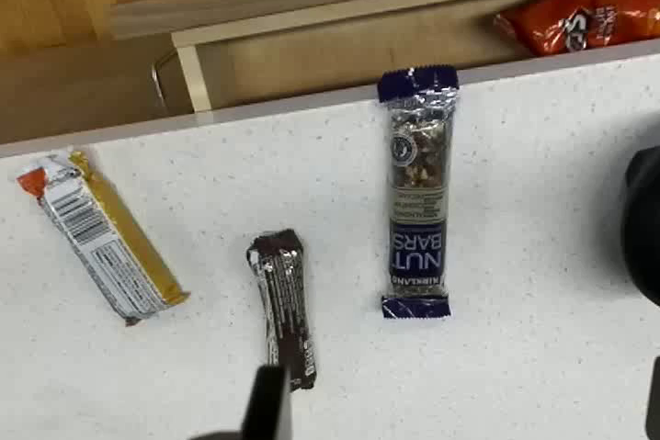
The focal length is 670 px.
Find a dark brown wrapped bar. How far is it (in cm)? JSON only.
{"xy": [285, 306], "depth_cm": 43.9}
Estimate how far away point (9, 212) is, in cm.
44.7
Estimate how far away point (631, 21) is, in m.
0.45
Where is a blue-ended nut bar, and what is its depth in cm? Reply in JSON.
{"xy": [418, 191], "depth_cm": 40.3}
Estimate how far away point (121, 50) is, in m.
0.98
